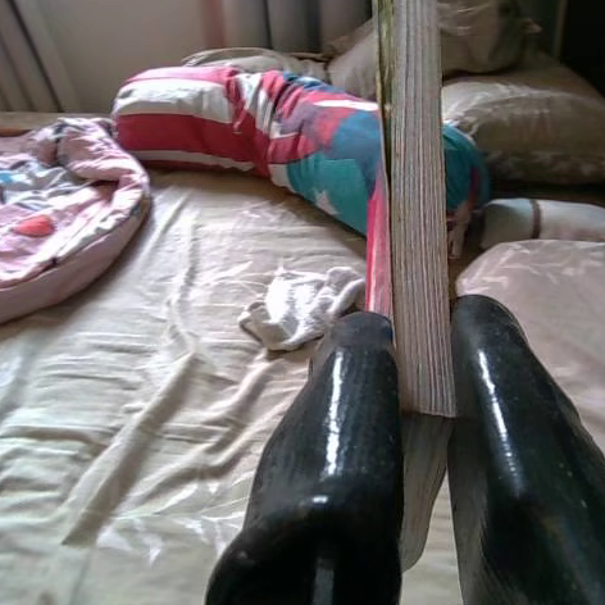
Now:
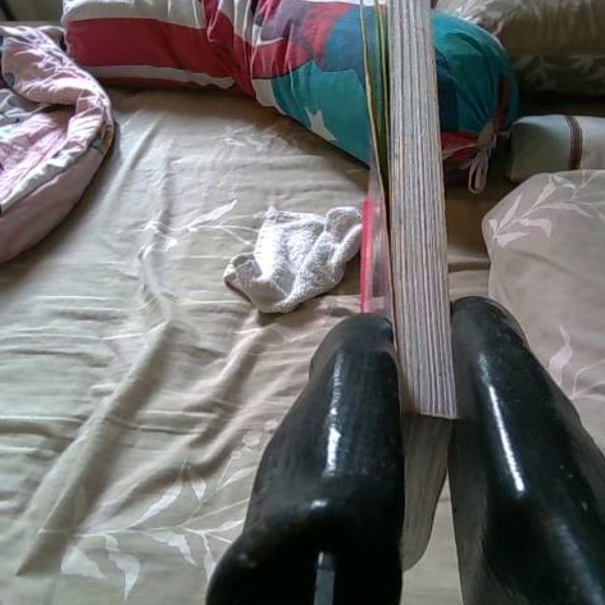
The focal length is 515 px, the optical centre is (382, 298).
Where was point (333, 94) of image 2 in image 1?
[337, 177]
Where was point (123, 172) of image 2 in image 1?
[156, 236]
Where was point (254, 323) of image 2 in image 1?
[263, 359]
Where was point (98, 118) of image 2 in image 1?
[139, 192]
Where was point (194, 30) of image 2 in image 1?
[223, 124]
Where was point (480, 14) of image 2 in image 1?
[458, 118]
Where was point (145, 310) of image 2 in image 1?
[171, 346]
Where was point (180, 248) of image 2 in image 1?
[202, 297]
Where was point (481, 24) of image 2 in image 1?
[458, 127]
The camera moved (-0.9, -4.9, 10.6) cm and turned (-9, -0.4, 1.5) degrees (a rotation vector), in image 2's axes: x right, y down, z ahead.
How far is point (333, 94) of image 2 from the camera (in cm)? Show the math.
Match in image 1: (337, 177)
Lens distortion: small
Without the rotation = (337, 177) rotated by (9, 0.4, -1.5) degrees = (334, 89)
Disparity in y = 89 - 94 = -5 px, too small to triangulate
Estimated depth: about 64.1 cm
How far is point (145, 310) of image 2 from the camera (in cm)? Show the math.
Match in image 1: (171, 346)
Lens distortion: small
Without the rotation = (171, 346) rotated by (9, 0.4, -1.5) degrees = (176, 270)
Disparity in y = 270 - 310 = -40 px
Pixels from centre = 270 - 298 = -28 px
Depth = (focal length * move down - pixels from centre * move ahead) / disparity = (515 * (-4.9) - (-28) * 10.6) / (-40) = (-2523.5 - (-296.8)) / (-40) = -2226.7 / (-40) = 55.7 cm
